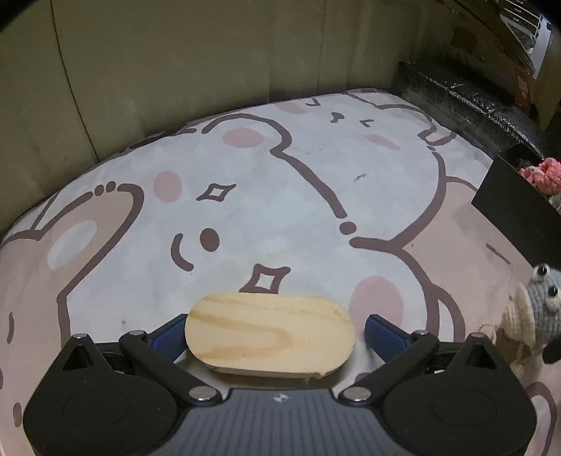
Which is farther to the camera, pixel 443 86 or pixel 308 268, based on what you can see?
pixel 443 86

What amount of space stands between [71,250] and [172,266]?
0.378ft

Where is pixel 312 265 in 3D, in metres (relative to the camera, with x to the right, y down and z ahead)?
(0.023, 0.006, 0.182)

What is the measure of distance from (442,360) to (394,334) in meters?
0.03

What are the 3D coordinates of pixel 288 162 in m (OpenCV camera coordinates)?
(0.008, -0.093, 0.249)

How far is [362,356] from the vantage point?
0.14 m

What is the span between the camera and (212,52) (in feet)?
0.79

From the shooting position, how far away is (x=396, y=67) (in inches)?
15.58

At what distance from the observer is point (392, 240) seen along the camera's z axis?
0.646 feet

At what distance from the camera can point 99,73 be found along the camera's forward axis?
180 mm

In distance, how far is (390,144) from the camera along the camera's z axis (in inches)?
11.45

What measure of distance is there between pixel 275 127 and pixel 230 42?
5.23 inches

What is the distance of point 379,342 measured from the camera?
0.12 meters

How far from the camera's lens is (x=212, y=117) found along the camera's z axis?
11.75 inches

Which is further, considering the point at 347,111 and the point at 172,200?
the point at 347,111

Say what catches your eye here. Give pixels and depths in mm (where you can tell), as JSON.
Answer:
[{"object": "toy", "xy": [536, 309]}, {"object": "beige padded wall", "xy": [210, 63], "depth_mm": 251}, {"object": "oval wooden block", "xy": [270, 337], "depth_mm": 125}]

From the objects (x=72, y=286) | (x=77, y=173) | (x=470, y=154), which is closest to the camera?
(x=72, y=286)

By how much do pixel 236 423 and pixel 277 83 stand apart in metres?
0.40
